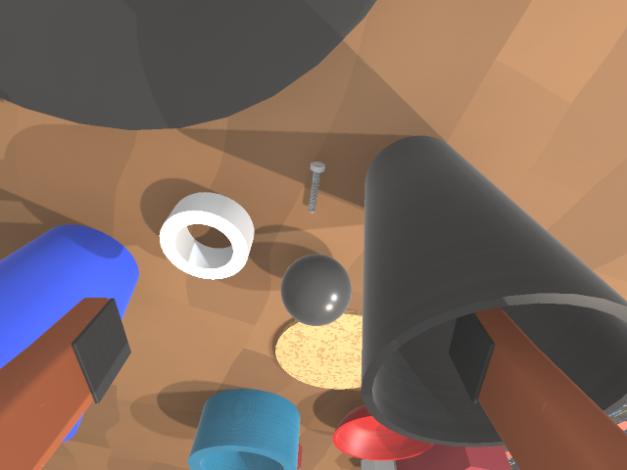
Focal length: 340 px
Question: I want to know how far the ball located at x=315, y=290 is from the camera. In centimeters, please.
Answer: 18.1 centimeters.

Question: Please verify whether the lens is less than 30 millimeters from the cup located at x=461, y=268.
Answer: No.

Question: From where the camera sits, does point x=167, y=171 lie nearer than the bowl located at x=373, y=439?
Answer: Yes.

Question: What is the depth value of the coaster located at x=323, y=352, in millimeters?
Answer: 269 millimeters.

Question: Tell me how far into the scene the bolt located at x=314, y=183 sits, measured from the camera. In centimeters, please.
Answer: 17.8 centimeters.

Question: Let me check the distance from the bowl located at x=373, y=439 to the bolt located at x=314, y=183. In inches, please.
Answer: 11.6 inches.

